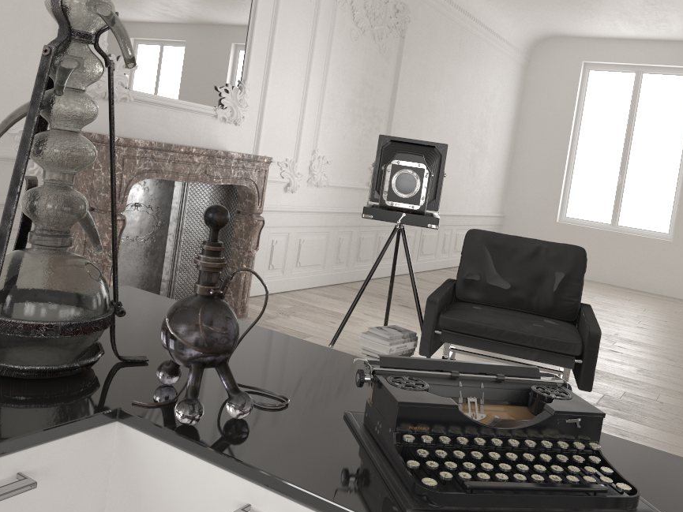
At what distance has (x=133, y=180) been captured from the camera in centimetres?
417

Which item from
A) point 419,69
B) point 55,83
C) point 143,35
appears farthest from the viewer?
point 419,69

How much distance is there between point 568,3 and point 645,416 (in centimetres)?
648

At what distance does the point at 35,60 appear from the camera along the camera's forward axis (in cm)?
396

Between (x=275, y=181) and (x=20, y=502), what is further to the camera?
(x=275, y=181)

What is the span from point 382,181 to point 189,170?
1271 mm

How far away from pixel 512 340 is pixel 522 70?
8.38 metres

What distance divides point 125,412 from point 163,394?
89 mm

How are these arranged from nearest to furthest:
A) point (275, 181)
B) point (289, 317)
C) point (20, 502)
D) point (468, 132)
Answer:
point (20, 502), point (289, 317), point (275, 181), point (468, 132)

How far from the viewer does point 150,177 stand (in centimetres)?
428

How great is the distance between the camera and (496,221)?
11410mm

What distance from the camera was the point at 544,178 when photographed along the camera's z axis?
11.4 m

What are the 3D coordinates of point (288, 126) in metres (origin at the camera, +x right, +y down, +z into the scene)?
(-0.47, -1.15, 6.15)

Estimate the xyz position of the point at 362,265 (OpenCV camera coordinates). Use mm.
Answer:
(238, 102, 7816)

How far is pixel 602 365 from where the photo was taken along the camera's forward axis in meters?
5.55

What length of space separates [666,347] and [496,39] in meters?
5.27

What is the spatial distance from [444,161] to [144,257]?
7.55ft

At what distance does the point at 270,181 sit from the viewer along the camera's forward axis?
606 cm

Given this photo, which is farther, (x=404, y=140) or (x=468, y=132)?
(x=468, y=132)

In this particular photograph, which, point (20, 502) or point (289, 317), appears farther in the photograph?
point (289, 317)

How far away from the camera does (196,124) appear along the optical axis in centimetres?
517

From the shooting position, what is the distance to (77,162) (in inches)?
43.1

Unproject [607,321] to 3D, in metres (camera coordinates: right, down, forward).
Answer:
(2.86, 0.70, 7.56)
